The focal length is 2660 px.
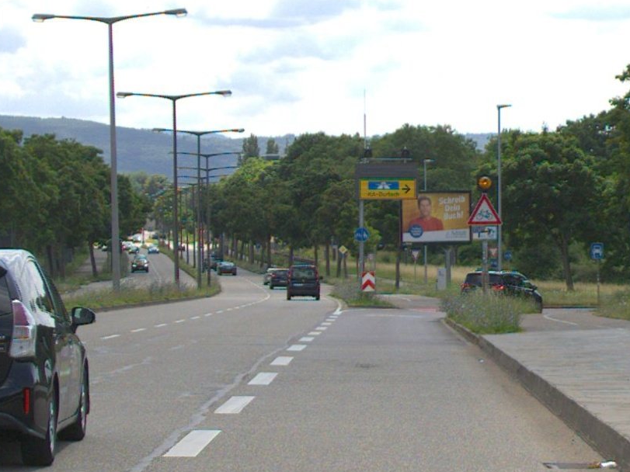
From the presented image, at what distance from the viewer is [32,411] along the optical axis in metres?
17.5

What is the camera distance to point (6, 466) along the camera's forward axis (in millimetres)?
18286

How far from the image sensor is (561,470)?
60.8ft

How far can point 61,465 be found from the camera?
60.6 ft

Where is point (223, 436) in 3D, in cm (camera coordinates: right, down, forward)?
(-74, 160, 2137)

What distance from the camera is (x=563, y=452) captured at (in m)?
20.2

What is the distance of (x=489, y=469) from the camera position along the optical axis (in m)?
18.6

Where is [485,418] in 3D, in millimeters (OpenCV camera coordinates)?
(1553, 1653, 24275)

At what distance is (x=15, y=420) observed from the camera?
698 inches

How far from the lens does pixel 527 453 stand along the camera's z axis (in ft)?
65.3

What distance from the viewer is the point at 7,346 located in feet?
57.9
